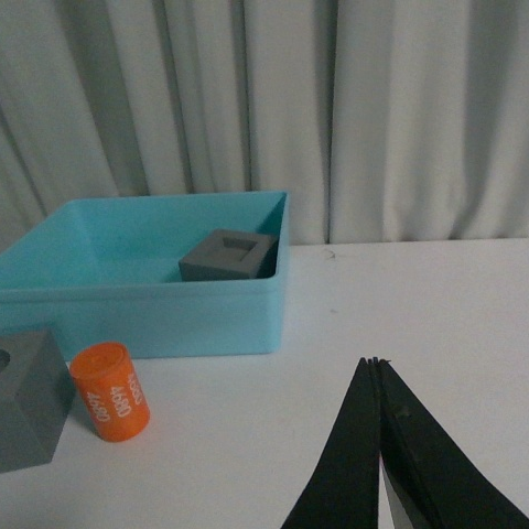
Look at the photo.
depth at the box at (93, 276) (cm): 64.0
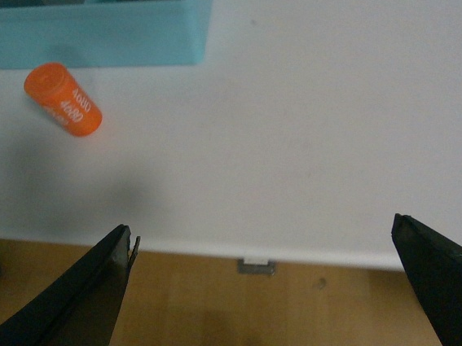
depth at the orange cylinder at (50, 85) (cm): 32.0
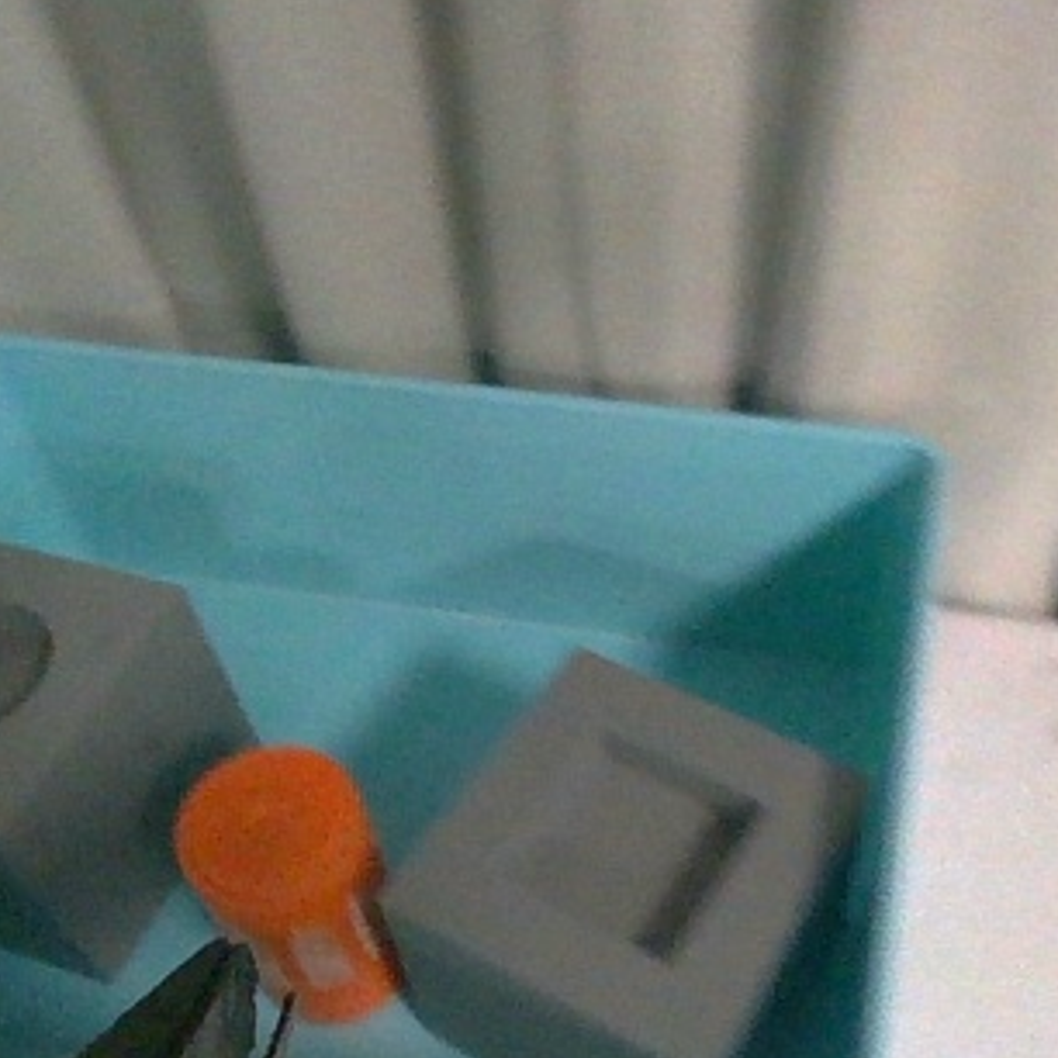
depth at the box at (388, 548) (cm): 46.9
